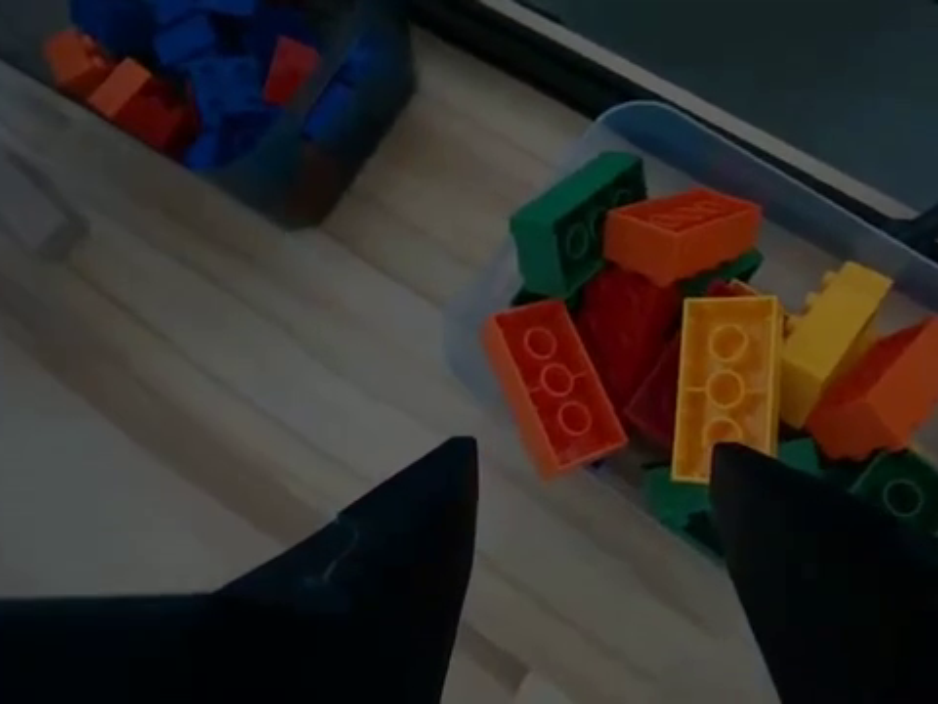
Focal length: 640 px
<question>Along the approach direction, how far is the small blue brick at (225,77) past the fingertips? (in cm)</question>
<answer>About 25.2 centimetres.</answer>
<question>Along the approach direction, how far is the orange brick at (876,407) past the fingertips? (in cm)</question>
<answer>About 9.7 centimetres.</answer>
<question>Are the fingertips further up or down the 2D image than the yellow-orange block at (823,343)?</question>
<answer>Down.</answer>
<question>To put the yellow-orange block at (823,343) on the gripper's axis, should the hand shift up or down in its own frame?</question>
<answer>Down.</answer>
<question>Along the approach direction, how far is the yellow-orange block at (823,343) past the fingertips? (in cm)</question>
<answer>About 12.1 centimetres.</answer>
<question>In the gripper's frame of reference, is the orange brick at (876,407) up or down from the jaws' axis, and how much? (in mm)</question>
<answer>Down: 35 millimetres.</answer>
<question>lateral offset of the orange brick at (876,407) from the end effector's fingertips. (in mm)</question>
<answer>Right: 101 millimetres.</answer>
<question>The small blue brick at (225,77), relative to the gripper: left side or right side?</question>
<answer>Left.</answer>
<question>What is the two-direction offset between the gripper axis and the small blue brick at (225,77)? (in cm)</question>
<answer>Left: 17.2 centimetres / up: 7.6 centimetres.</answer>
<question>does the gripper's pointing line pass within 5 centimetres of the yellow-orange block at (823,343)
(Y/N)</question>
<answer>N.</answer>
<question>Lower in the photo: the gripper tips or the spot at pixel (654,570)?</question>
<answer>The spot at pixel (654,570).</answer>
